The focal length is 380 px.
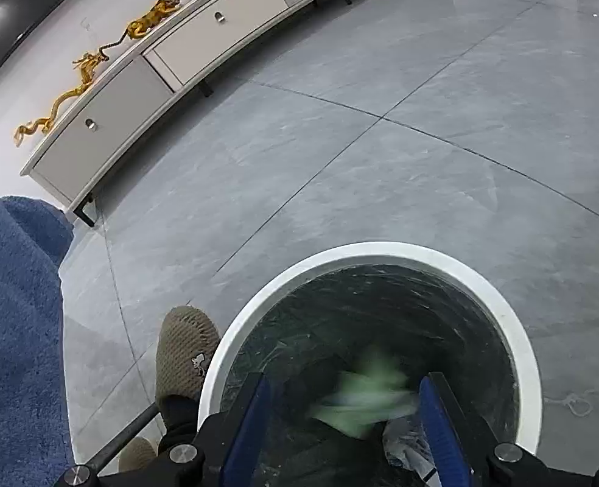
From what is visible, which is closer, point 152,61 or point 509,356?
point 509,356

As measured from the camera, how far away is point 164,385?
533 mm

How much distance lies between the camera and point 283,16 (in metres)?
1.42

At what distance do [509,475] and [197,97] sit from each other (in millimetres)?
1839

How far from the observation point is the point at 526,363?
0.606 ft

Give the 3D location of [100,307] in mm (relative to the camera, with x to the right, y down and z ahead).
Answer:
(-617, 176, 1024)

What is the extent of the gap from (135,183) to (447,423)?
153.2cm

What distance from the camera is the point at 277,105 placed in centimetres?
115.5

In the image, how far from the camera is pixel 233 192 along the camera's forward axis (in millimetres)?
965

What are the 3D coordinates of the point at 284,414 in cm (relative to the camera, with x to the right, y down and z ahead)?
(-1.7, 16.4, 33.4)

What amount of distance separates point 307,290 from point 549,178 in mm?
499

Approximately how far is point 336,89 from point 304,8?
1.04 metres

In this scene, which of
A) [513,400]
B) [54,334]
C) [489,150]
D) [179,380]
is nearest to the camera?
[513,400]

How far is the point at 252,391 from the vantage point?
0.10 meters

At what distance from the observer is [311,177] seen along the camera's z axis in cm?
83.6

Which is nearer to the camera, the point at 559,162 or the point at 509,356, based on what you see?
the point at 509,356

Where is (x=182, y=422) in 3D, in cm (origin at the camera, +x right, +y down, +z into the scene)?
(-17.2, 24.7, 46.9)

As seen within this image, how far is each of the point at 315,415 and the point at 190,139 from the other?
4.058 feet

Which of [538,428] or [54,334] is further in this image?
[54,334]

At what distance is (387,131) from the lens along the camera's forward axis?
806 mm

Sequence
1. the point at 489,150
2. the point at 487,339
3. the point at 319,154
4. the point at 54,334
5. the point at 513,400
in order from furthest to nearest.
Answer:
1. the point at 319,154
2. the point at 489,150
3. the point at 54,334
4. the point at 487,339
5. the point at 513,400

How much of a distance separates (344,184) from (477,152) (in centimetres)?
27.9

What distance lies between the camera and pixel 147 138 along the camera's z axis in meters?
1.66
